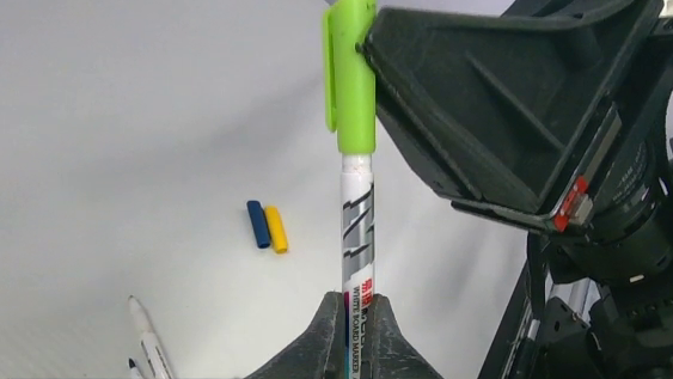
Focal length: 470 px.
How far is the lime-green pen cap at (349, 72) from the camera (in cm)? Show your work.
Physical size ≈ 1.4 cm
Edges: (324, 72), (373, 73)
Size in pixels = √((373 − 324)² + (73 − 72)²) = 49 px
Distance = focal length × physical size ÷ size in pixels = 470 × 1.4 ÷ 49 = 13.4 cm
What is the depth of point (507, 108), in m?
0.15
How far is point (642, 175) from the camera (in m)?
0.20
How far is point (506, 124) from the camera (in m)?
0.15
